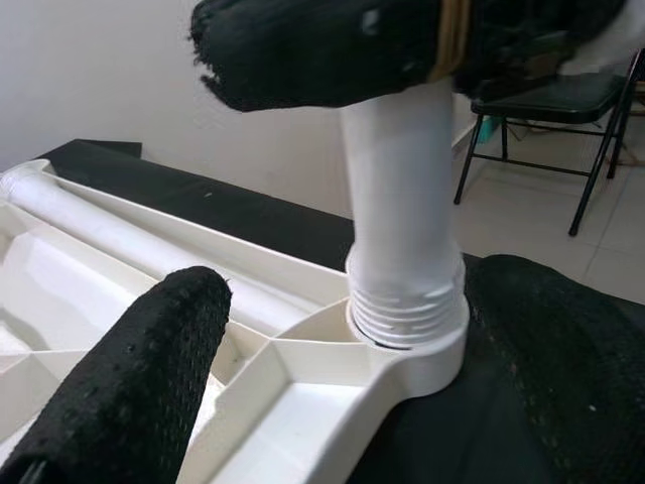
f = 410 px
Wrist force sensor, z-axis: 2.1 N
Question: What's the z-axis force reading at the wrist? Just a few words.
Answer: 2.1 N on z

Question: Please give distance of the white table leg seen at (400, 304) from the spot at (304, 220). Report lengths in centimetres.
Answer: Approx. 19.9 cm

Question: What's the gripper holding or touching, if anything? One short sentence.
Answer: A black padded finger looks to be against the top of the upright white tube.

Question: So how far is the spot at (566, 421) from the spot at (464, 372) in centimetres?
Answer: Approx. 15.7 cm

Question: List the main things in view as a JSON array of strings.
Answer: ["white plastic ribbed panel", "upright white tube", "white tube lying along the panel", "black gripper fingers", "black work surface", "black folding chair", "tiled floor", "wall"]

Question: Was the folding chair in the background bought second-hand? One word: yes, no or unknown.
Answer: Unknown

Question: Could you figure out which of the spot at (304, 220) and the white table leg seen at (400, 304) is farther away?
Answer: The spot at (304, 220)

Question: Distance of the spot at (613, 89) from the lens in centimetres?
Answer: Approx. 98.3 cm

